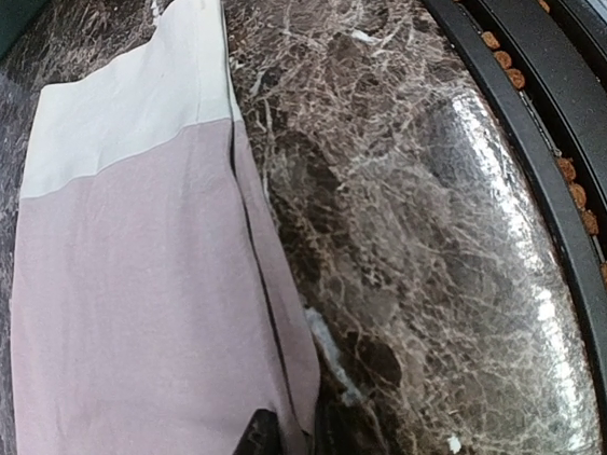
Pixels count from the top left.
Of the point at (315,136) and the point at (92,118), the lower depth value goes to the point at (315,136).
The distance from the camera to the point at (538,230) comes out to 0.087m.
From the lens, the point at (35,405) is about 0.137m away.
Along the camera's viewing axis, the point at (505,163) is 0.094m out.
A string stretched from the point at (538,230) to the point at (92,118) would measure 0.199m.
